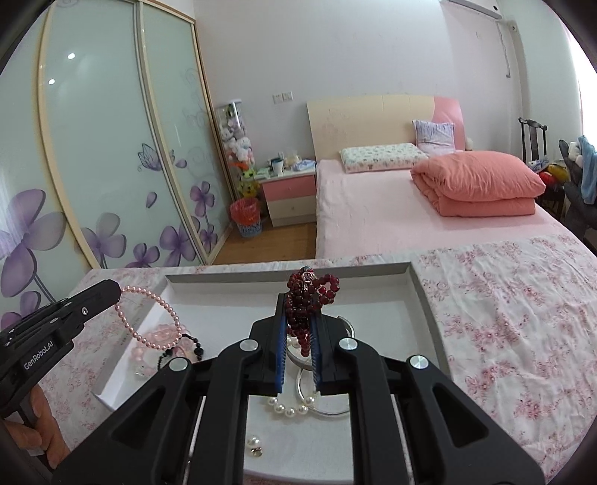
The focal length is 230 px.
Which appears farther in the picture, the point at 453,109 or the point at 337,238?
the point at 453,109

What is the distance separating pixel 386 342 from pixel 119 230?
123.2cm

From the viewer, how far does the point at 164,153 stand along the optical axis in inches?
48.39

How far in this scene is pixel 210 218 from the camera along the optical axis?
181.9cm

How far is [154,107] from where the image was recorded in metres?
1.066

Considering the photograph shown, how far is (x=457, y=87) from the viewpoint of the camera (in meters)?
1.450

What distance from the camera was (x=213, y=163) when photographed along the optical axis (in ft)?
6.234

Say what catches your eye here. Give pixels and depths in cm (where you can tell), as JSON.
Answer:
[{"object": "pink pearl bracelet", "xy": [149, 317]}, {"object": "tray", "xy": [425, 295], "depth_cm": 18.8}, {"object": "pale pink bracelet", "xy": [157, 347]}, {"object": "dark red bead strand", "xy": [310, 299]}]

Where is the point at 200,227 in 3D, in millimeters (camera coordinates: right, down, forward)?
(-745, -114, 1646)

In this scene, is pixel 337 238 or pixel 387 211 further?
pixel 387 211

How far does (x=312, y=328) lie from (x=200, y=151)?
1.960 m

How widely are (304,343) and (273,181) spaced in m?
1.807

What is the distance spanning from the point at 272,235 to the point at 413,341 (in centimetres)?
178.9

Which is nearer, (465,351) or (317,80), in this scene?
(465,351)

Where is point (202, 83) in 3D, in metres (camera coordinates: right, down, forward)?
(-0.890, -1.483, 1.630)

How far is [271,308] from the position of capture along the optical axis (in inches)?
10.12

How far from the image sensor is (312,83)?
167.3 centimetres

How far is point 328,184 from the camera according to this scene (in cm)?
147.0
